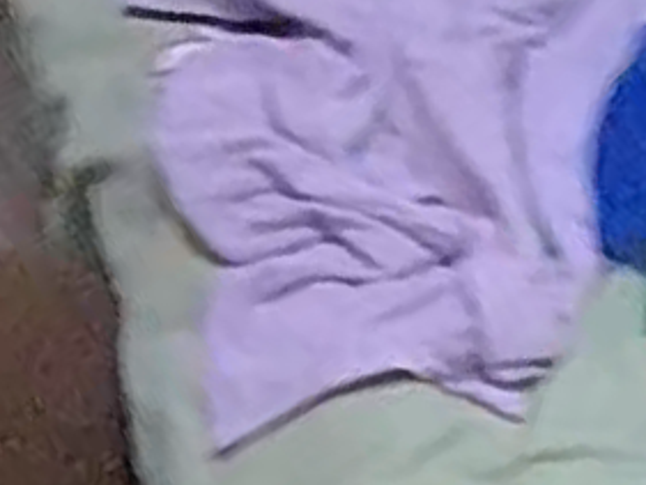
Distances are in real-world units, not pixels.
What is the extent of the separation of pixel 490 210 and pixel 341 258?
53 mm

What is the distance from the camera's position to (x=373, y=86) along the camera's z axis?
21.50 inches

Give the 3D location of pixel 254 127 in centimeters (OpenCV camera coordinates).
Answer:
(-2.5, -4.2, 53.2)

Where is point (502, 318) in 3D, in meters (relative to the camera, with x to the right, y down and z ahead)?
(0.056, 0.024, 0.463)

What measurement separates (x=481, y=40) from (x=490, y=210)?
0.082 metres

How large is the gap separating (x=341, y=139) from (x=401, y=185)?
3.0 cm

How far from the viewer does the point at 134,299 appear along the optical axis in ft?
1.721

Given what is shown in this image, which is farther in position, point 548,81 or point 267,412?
point 548,81

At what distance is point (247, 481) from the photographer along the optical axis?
17.97 inches

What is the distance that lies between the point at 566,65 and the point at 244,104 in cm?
12.4

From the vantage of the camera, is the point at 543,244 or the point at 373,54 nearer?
the point at 543,244

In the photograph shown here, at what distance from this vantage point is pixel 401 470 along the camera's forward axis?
44.4cm

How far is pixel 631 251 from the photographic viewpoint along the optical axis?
48.9cm

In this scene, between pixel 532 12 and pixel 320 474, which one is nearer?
pixel 320 474

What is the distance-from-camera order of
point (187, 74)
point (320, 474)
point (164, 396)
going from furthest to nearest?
point (187, 74) > point (164, 396) > point (320, 474)

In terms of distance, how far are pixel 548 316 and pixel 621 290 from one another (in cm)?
3.1

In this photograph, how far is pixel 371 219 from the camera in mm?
508

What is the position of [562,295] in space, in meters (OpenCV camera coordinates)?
(0.077, 0.017, 0.474)

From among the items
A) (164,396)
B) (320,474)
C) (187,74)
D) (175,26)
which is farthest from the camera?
(175,26)

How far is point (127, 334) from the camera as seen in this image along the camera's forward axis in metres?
0.522

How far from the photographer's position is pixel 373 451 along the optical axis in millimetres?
445

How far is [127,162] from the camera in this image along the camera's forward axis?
56.3 cm

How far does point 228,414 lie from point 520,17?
19.3 cm
